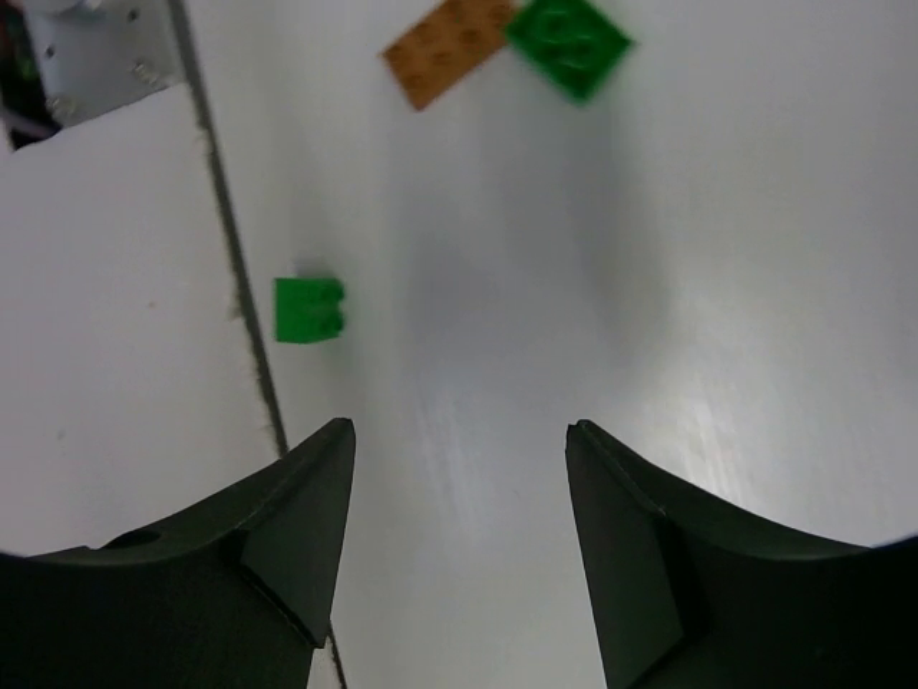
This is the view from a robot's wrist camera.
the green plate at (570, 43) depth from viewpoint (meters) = 0.23
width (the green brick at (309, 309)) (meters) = 0.03
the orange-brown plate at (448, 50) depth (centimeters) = 26
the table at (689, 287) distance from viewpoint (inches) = 10
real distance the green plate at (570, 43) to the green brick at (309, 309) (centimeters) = 17
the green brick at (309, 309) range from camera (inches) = 11
